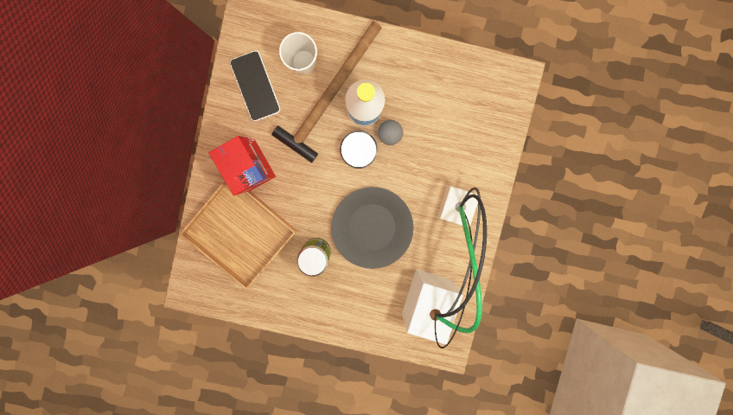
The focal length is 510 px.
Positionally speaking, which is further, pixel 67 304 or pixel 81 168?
pixel 67 304

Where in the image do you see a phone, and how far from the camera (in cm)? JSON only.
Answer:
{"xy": [255, 86], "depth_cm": 114.7}

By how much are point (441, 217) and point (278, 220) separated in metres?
0.372

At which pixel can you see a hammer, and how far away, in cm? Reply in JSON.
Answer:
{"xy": [326, 98], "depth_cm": 113.5}

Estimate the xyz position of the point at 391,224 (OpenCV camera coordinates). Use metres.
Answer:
(0.057, 0.039, 1.185)

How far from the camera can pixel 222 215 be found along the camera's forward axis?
3.865 ft

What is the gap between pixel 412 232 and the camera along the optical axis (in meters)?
1.172

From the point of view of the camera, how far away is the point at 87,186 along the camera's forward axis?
1297 mm

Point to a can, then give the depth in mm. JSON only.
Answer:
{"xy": [314, 257], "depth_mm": 1070}

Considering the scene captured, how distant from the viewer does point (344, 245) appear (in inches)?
46.39

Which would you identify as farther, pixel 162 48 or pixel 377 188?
pixel 162 48

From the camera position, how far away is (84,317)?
82.30 inches

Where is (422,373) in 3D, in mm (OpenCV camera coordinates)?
(233, 696, 2134)

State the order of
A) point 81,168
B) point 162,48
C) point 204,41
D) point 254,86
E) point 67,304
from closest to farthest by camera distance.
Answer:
point 254,86
point 81,168
point 162,48
point 204,41
point 67,304

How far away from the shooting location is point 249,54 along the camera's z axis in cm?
114.1

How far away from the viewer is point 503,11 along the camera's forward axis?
2003mm

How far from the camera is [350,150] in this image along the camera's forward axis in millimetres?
1137

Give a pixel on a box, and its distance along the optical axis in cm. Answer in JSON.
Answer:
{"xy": [242, 164], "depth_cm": 100.9}

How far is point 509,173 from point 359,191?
351 mm

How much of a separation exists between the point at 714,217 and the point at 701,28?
2.495ft

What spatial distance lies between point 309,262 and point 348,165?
0.235m
